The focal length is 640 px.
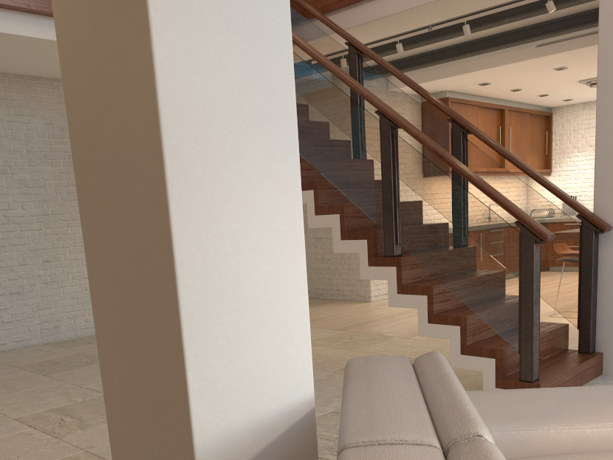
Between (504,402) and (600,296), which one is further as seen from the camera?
(600,296)

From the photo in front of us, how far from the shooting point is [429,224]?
4.33 meters

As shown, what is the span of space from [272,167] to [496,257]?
2.57 m

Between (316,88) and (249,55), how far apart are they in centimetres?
330

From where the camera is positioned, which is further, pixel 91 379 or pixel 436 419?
pixel 91 379

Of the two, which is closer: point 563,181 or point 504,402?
point 504,402

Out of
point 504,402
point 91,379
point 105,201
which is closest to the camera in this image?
point 105,201

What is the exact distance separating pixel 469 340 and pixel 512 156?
1505 mm

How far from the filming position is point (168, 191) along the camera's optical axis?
1.55 meters

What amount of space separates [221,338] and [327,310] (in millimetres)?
6790

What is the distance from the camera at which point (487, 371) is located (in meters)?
4.01

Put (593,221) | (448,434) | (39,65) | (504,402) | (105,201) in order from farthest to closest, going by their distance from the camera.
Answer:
(39,65)
(593,221)
(504,402)
(105,201)
(448,434)

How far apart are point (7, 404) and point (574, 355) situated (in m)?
4.14

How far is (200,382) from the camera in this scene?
1.59 meters

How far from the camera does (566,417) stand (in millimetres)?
2181

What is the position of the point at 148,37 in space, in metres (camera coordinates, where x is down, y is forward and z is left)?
(-0.42, 1.55, 0.35)

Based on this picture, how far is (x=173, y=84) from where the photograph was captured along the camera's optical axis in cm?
158

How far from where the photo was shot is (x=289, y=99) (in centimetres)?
184

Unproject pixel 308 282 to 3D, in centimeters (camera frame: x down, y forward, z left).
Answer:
(79, 969, -3)

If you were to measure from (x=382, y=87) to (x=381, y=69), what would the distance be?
3.11 metres

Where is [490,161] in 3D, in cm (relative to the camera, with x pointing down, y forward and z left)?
(-50, 500, -138)

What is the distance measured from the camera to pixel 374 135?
4.62 m

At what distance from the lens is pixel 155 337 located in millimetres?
1639
